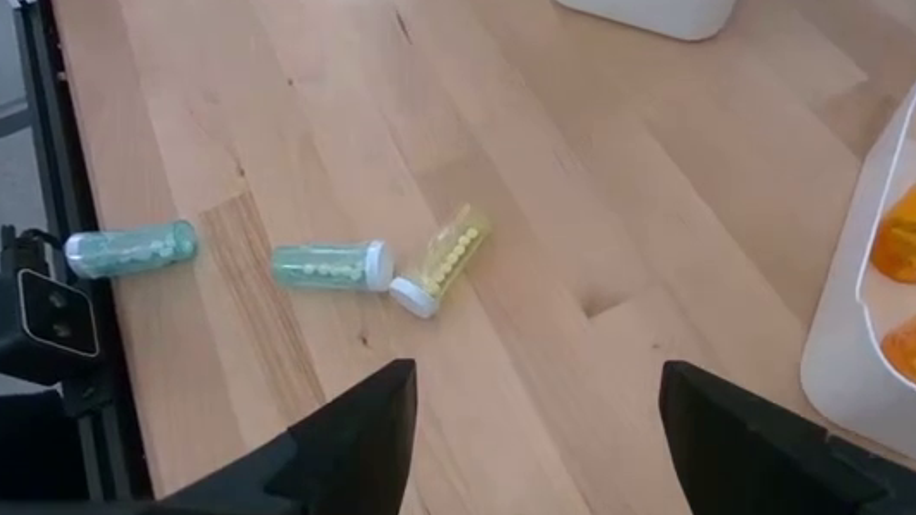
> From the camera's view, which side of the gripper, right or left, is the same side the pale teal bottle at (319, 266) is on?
Left.
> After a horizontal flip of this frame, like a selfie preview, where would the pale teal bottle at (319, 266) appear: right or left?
Right.
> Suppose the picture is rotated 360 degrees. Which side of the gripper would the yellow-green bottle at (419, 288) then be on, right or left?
Left.
